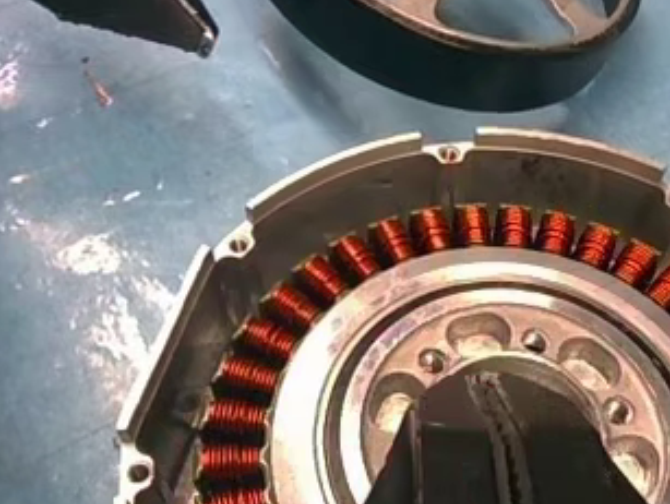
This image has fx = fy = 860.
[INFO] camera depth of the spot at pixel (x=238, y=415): 11.3 centimeters
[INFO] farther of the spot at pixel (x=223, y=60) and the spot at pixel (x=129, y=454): the spot at pixel (x=223, y=60)
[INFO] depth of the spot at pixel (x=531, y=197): 13.4 centimeters
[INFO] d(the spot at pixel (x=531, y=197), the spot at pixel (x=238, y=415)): 5.7 centimeters
